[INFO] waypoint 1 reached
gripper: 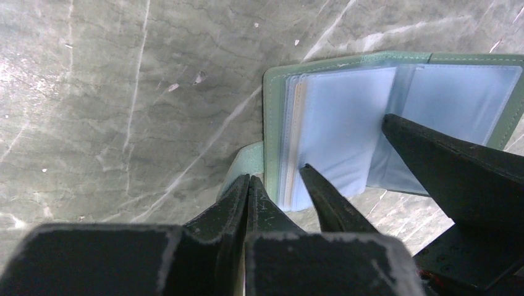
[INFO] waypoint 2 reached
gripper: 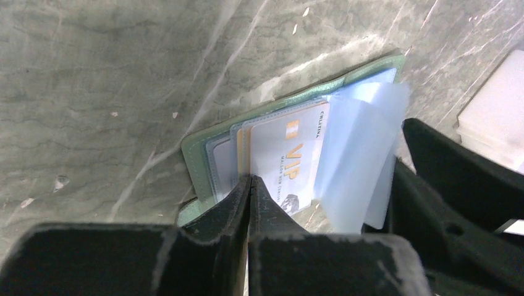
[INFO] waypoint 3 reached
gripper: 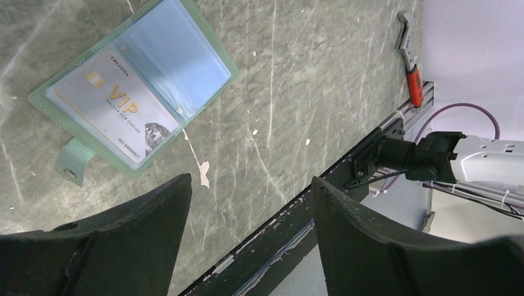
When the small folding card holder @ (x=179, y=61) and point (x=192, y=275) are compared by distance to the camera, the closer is the small folding card holder @ (x=179, y=61).
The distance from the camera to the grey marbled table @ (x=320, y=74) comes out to 400mm.
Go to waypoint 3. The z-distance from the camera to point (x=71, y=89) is 202mm.
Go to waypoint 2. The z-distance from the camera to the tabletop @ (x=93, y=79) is 88mm.
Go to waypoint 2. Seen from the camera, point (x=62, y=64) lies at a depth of 81mm.
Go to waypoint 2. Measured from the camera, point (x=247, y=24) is 109mm away.
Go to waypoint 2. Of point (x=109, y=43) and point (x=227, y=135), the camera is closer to point (x=109, y=43).
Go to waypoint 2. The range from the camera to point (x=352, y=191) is 185mm.
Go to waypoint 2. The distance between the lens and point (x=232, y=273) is 78mm.
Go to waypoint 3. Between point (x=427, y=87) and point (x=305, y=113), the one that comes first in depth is point (x=305, y=113).
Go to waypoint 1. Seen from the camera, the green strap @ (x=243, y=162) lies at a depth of 150mm.
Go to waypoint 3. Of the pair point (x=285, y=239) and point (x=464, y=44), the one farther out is point (x=464, y=44).
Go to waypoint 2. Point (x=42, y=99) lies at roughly 83mm from the camera.
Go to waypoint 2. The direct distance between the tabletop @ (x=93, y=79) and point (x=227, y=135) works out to 62mm.
